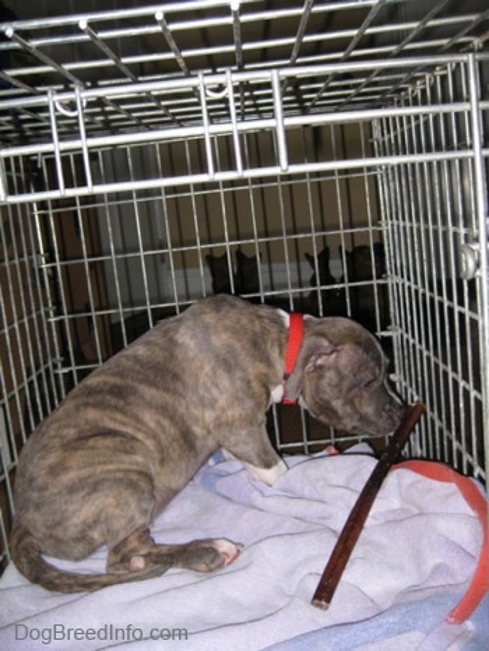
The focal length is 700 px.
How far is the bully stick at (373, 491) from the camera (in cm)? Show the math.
Edges: (416, 403), (315, 607)
True size ≈ 19.2 cm
Apparent size = √((416 - 315)² + (607 - 403)²) = 228 px
Distance from the camera = focal length × true size / apparent size = 700 × 19.2 / 228 = 58.9 cm
